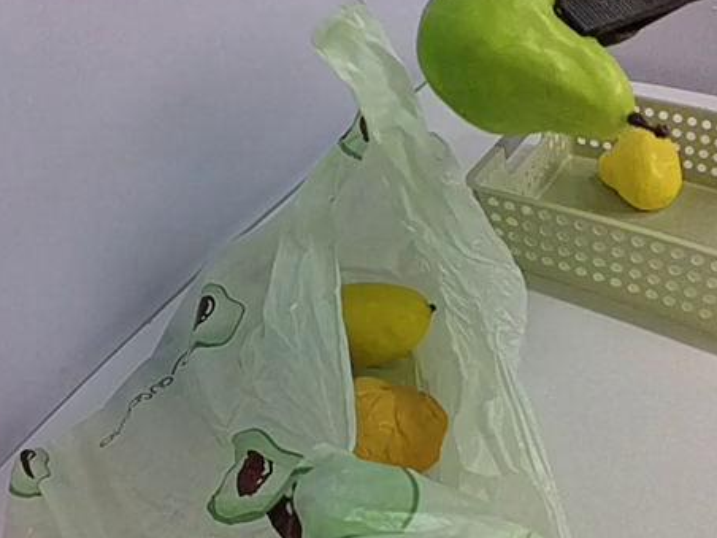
the spot at 714,269 depth estimate	0.303 m
closer to camera (the spot at 21,2 vs the spot at 221,130)	the spot at 21,2
the spot at 121,257 distance to camera	0.517 m
measured depth of the spot at 83,70	0.433 m
